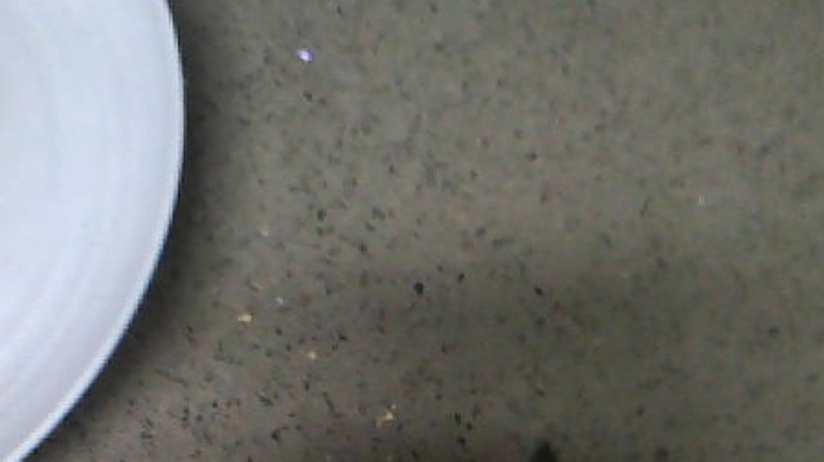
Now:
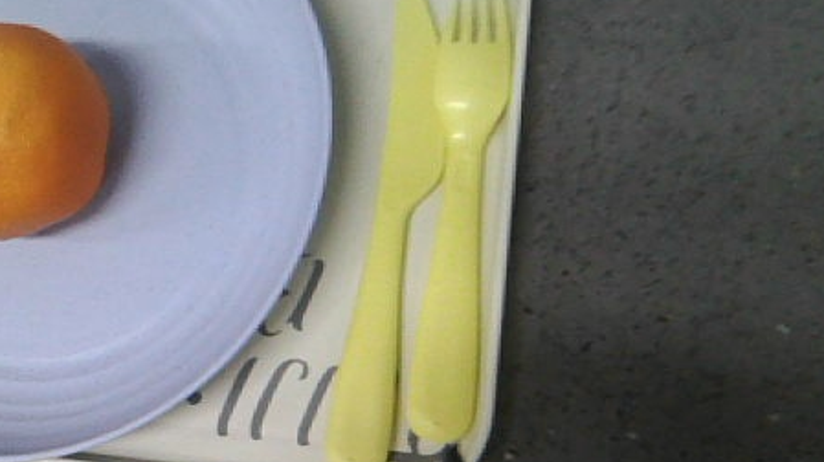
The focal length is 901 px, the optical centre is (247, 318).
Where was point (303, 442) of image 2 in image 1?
out of view
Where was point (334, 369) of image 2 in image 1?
out of view
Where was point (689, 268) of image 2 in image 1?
out of view
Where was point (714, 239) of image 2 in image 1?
out of view
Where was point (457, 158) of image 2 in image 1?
out of view
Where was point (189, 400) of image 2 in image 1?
out of view
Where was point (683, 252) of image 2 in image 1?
out of view
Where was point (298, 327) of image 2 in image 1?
out of view
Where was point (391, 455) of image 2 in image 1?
out of view
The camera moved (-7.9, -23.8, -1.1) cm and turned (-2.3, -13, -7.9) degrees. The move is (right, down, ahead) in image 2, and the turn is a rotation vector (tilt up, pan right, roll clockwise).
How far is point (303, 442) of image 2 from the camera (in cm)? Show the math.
In image 1: out of view, so can't triangulate
Depth ≈ 30.4 cm
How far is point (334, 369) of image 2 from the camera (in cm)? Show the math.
In image 1: out of view, so can't triangulate
Depth ≈ 30.6 cm
